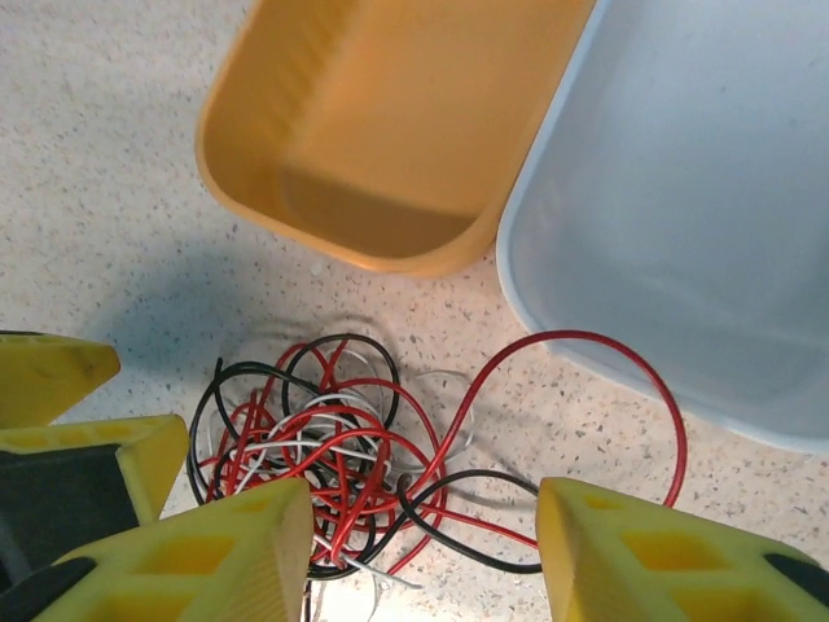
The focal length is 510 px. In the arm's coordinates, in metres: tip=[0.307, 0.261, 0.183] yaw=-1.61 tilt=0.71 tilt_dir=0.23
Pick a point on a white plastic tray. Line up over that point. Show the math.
White plastic tray: at (666, 220)
Going straight down, the gripper lands at: (500, 457)
Offset right in the image ≈ 0.089 m
Offset up in the image ≈ 0.115 m
Image right, in the arm's axes = (cos(yaw), sin(yaw)) = (cos(-1.61), sin(-1.61)) = (-0.039, -0.999)
Image up, in the arm's axes = (-sin(yaw), cos(yaw)) = (0.999, -0.039)
Move = offset right × image right + offset up × image up = 0.089 × (-0.039, -0.999) + 0.115 × (0.999, -0.039) = (0.111, -0.093) m
New position = tip + move = (0.307, 0.261) + (0.111, -0.093) = (0.418, 0.168) m
Length of the move = √(0.111² + (-0.093)²) = 0.145 m
Lined up already (within 0.02 m)? 0.145 ≥ 0.02, so no
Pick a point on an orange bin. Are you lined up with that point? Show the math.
Orange bin: at (369, 126)
Going straight down, the gripper lands at: (500, 457)
Offset right in the image ≈ -0.068 m
Offset up in the image ≈ 0.191 m
Image right, in the arm's axes = (cos(yaw), sin(yaw)) = (cos(-1.61), sin(-1.61)) = (-0.039, -0.999)
Image up, in the arm's axes = (-sin(yaw), cos(yaw)) = (0.999, -0.039)
Move = offset right × image right + offset up × image up = -0.068 × (-0.039, -0.999) + 0.191 × (0.999, -0.039) = (0.193, 0.060) m
New position = tip + move = (0.307, 0.261) + (0.193, 0.060) = (0.500, 0.321) m
Length of the move = √(0.193² + 0.060²) = 0.202 m
Lined up (within 0.02 m)? 0.202 ≥ 0.02, so no
